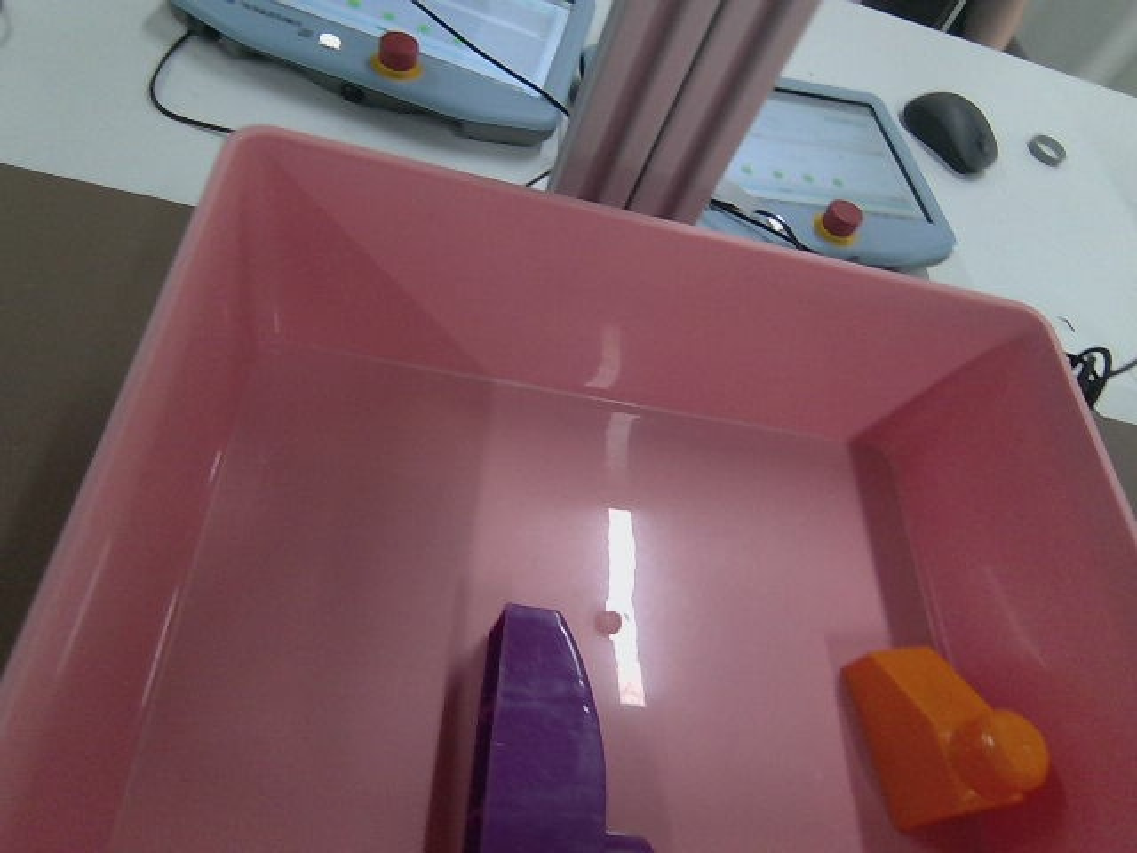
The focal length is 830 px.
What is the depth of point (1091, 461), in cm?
30.4
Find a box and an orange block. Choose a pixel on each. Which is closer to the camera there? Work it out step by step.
Box: at (429, 398), depth: about 35.2 cm
Orange block: at (953, 756), depth: about 28.3 cm
Comparison: 28.3 < 35.2
Closer to the camera: orange block
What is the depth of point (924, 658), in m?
0.322
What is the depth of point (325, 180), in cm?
28.7
